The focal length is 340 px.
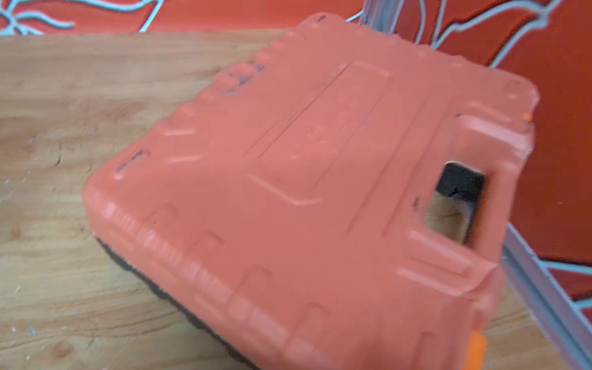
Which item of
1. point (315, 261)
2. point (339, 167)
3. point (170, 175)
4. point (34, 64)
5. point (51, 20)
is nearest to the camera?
point (315, 261)

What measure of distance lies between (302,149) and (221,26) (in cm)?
31.4

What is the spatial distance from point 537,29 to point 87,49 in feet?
1.355

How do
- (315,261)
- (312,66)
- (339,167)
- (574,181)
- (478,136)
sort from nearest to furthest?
(315,261)
(339,167)
(478,136)
(312,66)
(574,181)

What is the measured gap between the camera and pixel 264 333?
126 millimetres

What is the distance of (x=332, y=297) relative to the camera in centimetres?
13.8

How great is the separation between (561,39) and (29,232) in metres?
0.397

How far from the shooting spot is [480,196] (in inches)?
9.09

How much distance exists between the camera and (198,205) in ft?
0.522

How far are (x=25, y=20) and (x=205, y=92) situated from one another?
32.5 centimetres

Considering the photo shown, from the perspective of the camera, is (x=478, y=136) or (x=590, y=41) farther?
(x=590, y=41)

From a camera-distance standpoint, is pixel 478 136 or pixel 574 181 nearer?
pixel 478 136

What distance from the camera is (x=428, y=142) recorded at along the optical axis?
0.701 feet

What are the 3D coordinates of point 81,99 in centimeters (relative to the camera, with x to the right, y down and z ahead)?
(-19.6, -7.2, 28.5)

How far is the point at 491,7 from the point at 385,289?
12.03 inches

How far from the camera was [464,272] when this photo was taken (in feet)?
0.507

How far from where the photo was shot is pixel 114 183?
15.6cm

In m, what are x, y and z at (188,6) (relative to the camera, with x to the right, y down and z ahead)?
(-0.135, -0.204, 0.415)

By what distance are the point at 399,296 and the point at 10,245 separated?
0.221 m

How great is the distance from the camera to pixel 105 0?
382 mm

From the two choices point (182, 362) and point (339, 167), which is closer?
point (182, 362)

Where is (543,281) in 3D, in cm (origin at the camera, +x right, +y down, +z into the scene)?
(20.0, 7.6, 30.4)

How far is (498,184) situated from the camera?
228 mm
